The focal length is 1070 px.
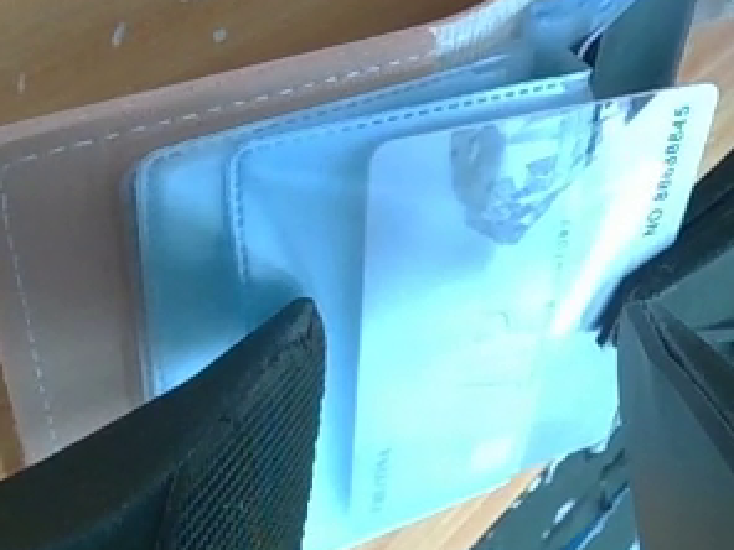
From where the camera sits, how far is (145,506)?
0.255ft

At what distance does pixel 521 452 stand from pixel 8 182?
0.106 meters

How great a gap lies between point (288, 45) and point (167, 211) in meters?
0.050

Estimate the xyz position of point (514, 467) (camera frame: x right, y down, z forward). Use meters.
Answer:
(0.027, 0.034, 0.197)

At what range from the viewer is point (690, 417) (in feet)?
0.317

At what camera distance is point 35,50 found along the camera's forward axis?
0.138 m

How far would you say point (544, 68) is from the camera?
0.150 meters

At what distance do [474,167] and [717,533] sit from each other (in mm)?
73

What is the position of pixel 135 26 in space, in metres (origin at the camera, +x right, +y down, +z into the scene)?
(-0.031, -0.034, 0.147)

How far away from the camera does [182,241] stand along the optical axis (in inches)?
5.36

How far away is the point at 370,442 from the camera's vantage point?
0.581 ft

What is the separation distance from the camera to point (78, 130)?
12.4 centimetres

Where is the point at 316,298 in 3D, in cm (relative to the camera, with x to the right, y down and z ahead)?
(-0.7, 0.3, 15.3)

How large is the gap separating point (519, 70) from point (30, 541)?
10.2 centimetres

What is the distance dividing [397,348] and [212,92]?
0.054 metres

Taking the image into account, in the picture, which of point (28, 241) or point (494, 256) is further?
point (494, 256)

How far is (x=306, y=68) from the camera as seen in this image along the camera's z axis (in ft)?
0.437

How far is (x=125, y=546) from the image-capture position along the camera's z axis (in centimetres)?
7.1

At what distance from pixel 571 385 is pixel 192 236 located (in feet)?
0.264
